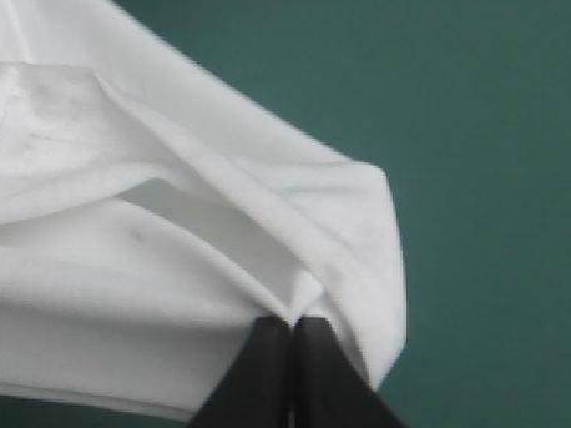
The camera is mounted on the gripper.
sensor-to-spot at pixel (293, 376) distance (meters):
0.106
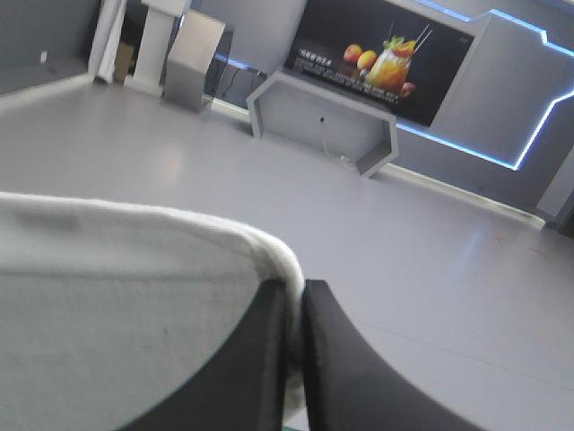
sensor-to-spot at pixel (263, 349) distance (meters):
0.084
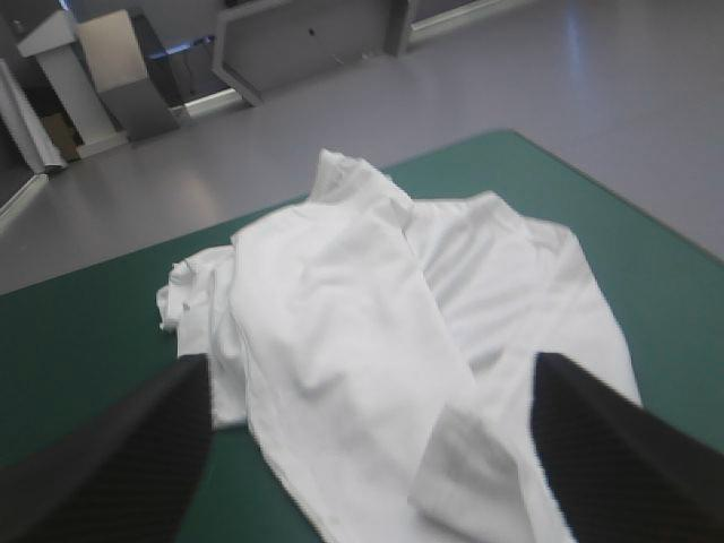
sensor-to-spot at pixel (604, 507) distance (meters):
0.089
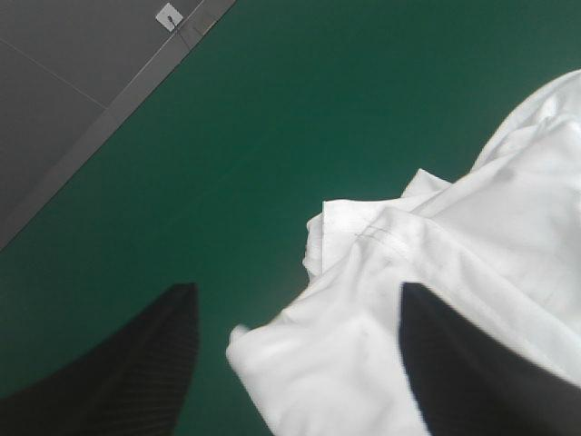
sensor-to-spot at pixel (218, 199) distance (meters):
0.377
